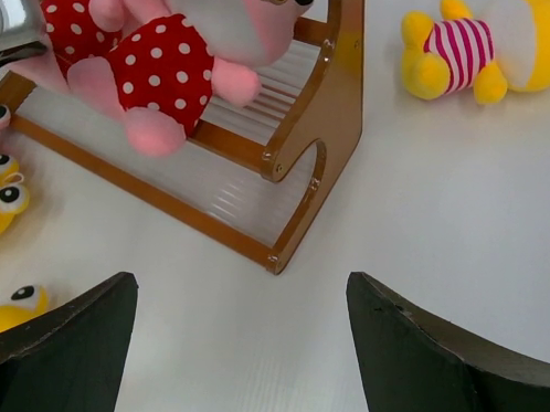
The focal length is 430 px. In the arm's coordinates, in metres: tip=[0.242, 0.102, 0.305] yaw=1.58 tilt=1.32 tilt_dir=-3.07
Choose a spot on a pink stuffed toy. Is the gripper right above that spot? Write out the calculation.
Pink stuffed toy: at (201, 40)
Where the gripper would land: (312, 371)
Offset right in the picture ≈ -0.050 m
Offset up in the picture ≈ 0.205 m
Picture right, in the arm's axes = (cos(yaw), sin(yaw)) = (cos(1.58), sin(1.58)) = (-0.009, 1.000)
Picture up, in the arm's axes = (-sin(yaw), cos(yaw)) = (-1.000, -0.009)
Move = offset right · picture right + offset up · picture up = -0.050 · (-0.009, 1.000) + 0.205 · (-1.000, -0.009) = (-0.205, -0.052) m
Target = tip + move = (0.242, 0.102) + (-0.205, -0.052) = (0.037, 0.050) m
Distance to move = √((-0.205)² + (-0.052)²) = 0.211 m
Lined up (within 0.02 m)? 0.211 ≥ 0.02, so no
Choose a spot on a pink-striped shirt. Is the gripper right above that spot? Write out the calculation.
Pink-striped shirt: at (462, 41)
Where the gripper would land: (312, 371)
Offset right in the picture ≈ 0.175 m
Offset up in the picture ≈ 0.305 m
Picture right, in the arm's axes = (cos(yaw), sin(yaw)) = (cos(1.58), sin(1.58)) = (-0.009, 1.000)
Picture up, in the arm's axes = (-sin(yaw), cos(yaw)) = (-1.000, -0.009)
Move = offset right · picture right + offset up · picture up = 0.175 · (-0.009, 1.000) + 0.305 · (-1.000, -0.009) = (-0.307, 0.172) m
Target = tip + move = (0.242, 0.102) + (-0.307, 0.172) = (-0.065, 0.274) m
Distance to move = √((-0.307)² + 0.172²) = 0.352 m
Lined up (within 0.02 m)? 0.352 ≥ 0.02, so no
